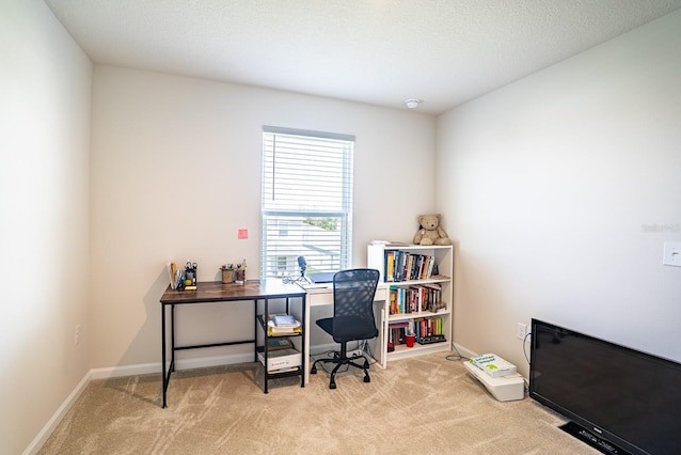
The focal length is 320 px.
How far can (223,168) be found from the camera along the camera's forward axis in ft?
10.0

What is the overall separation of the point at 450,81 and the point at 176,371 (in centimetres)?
364

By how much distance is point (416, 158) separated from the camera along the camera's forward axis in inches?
151

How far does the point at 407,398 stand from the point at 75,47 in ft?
12.0

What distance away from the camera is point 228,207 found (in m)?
3.08

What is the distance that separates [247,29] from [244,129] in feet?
3.51

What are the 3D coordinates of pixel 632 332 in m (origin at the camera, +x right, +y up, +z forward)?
(1.89, -0.68, 2.08)

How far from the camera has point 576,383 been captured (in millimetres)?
2194

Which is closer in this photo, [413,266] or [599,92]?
[599,92]

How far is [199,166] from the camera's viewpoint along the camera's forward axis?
9.81 feet

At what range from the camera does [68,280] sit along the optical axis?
234 cm

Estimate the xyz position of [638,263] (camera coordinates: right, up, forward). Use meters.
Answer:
(1.91, -0.23, 2.06)

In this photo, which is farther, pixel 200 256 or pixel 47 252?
pixel 200 256

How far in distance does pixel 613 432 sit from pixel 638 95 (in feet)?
6.97

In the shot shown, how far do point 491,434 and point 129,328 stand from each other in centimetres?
297

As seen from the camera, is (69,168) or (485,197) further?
(485,197)

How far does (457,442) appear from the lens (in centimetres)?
205

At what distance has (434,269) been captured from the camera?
3755 mm

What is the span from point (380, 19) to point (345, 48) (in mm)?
406

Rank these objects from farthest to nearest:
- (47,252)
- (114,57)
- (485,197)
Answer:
1. (485,197)
2. (114,57)
3. (47,252)

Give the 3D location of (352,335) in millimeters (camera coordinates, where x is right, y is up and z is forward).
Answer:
(106, -941, 2795)

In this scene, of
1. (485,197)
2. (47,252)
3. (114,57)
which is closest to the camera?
(47,252)

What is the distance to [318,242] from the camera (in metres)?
3.46
